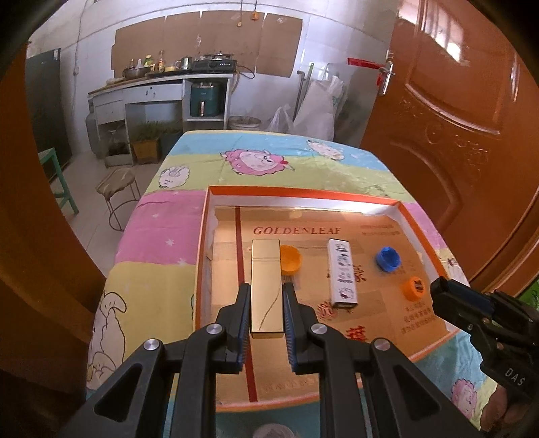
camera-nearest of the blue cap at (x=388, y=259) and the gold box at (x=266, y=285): the gold box
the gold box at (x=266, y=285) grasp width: 1.7 centimetres
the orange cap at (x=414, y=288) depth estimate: 19.4 centimetres
